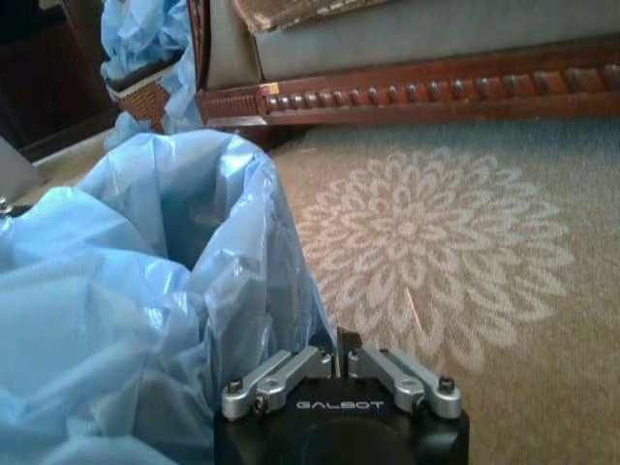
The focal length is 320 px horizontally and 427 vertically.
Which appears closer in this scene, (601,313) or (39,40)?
(601,313)

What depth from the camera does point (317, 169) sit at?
77.4 cm

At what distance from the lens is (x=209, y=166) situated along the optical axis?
24.4cm

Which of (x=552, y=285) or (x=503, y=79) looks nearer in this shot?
(x=552, y=285)

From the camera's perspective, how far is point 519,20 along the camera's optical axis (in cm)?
46.5

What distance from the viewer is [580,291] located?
385 mm

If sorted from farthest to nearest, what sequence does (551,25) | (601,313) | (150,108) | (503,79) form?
(150,108), (503,79), (551,25), (601,313)

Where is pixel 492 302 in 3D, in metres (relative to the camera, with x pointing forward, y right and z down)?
(0.409, 0.234, 0.063)

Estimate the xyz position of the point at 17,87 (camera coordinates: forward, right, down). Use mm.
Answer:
(1631, -1533, -588)

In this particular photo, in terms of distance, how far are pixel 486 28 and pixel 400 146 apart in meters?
0.26

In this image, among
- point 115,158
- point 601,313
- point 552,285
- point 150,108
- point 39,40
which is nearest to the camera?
point 115,158

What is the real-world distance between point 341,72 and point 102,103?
175.0 centimetres

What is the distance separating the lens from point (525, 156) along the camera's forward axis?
0.58m

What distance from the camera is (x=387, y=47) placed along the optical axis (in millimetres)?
584

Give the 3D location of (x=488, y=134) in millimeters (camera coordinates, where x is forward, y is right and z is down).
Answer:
(658, 369, -164)

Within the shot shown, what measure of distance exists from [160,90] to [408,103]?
108.5 centimetres

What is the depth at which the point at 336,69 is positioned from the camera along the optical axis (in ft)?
2.16

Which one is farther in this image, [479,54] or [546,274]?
[479,54]

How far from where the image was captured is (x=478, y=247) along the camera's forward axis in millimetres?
476

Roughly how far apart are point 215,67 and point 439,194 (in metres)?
0.62

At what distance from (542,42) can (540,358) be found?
1.145ft

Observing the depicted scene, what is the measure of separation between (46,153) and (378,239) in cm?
199.9

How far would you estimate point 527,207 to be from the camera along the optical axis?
0.50 m
